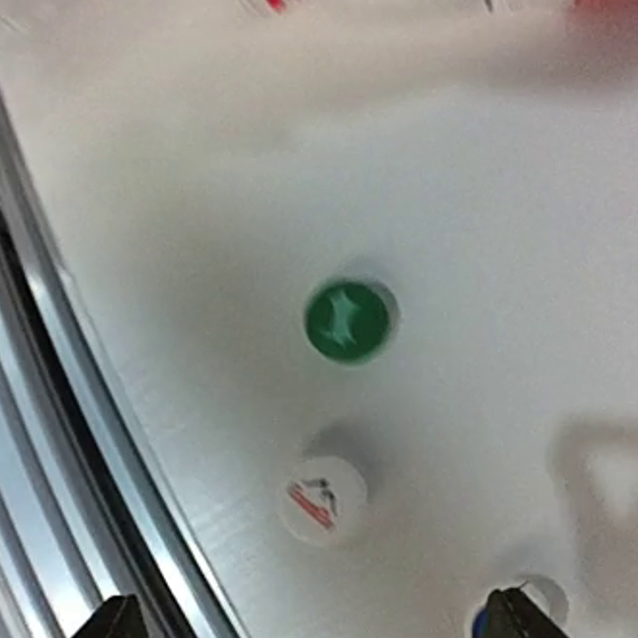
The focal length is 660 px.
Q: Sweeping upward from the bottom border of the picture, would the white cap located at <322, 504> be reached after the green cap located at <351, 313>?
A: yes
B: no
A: B
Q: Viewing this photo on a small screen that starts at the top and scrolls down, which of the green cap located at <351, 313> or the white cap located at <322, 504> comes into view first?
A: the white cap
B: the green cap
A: B
